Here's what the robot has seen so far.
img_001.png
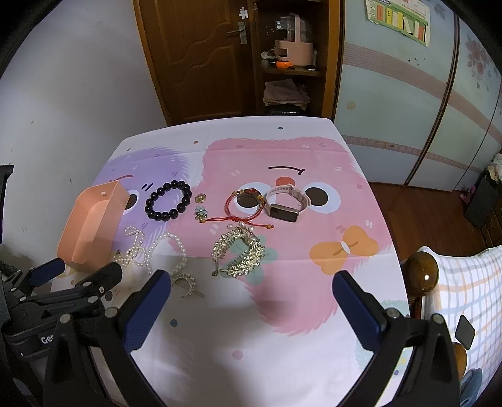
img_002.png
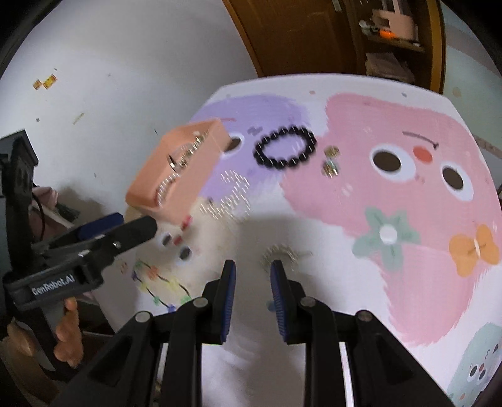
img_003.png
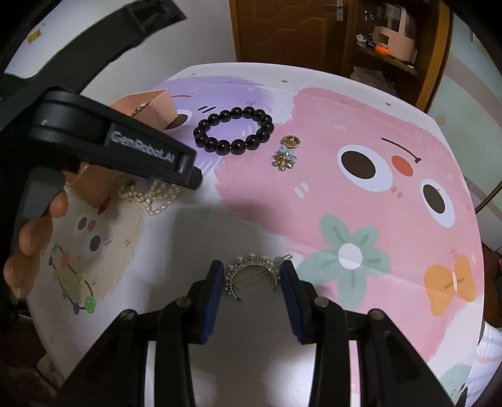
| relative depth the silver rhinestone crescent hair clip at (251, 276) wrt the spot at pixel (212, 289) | 0.043 m |
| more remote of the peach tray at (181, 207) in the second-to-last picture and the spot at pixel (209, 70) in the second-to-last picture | the spot at pixel (209, 70) in the second-to-last picture |
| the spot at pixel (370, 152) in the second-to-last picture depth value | 0.210 m |
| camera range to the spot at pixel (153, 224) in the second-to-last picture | 0.133 m |
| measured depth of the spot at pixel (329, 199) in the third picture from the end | 0.303 m |
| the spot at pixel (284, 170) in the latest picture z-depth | 0.172 m |
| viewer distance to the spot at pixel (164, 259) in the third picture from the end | 0.257 m |
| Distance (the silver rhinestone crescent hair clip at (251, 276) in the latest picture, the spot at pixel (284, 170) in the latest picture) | 0.100 m |
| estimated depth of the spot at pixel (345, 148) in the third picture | 0.187 m |
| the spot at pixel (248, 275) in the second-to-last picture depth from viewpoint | 0.189 m |
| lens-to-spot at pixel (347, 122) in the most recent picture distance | 0.214 m |
